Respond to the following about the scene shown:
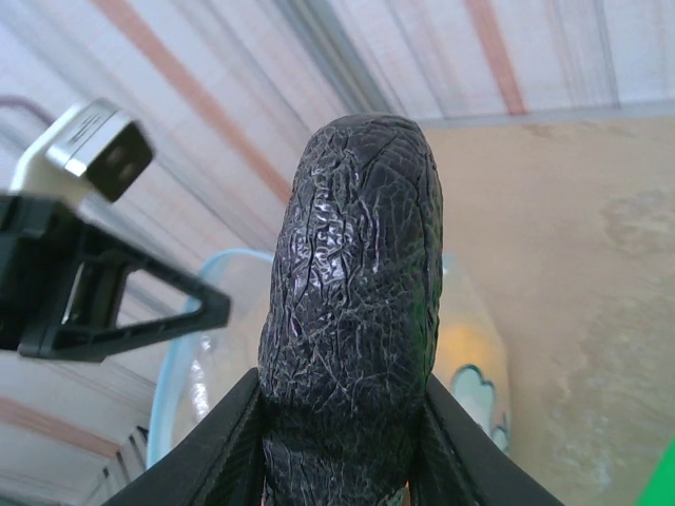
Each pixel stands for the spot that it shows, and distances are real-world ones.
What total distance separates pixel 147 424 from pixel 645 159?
0.81 meters

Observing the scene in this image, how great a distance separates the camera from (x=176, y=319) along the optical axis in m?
0.21

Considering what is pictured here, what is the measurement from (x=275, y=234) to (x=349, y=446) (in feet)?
2.37

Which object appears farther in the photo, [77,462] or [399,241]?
[77,462]

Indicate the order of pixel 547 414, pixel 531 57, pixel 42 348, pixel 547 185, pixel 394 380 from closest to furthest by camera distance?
pixel 394 380, pixel 42 348, pixel 547 414, pixel 547 185, pixel 531 57

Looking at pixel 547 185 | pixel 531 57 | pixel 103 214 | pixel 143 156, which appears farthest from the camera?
pixel 103 214

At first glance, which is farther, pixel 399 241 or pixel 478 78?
pixel 478 78

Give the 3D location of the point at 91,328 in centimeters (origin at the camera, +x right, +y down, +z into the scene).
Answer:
(-11.4, 3.6, 19.2)

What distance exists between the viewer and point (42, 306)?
0.18m

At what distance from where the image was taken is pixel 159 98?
625 millimetres

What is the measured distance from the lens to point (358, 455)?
0.262 ft

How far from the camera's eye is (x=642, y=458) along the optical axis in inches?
11.88

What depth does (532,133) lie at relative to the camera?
0.58 metres

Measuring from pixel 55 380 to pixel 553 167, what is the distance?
0.76 m

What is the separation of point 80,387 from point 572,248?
0.71 m

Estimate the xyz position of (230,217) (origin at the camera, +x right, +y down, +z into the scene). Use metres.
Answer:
(-0.184, -0.058, 0.729)

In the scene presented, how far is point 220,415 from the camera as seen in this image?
77 millimetres

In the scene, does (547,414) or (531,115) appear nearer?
(547,414)

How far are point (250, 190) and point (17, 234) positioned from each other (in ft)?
1.88

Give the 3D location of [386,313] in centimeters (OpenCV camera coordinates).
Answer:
(1.0, 1.2, 7.9)

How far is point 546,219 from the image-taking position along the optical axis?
47.8 cm

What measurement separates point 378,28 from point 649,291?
1.836 feet

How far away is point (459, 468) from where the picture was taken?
0.06 metres
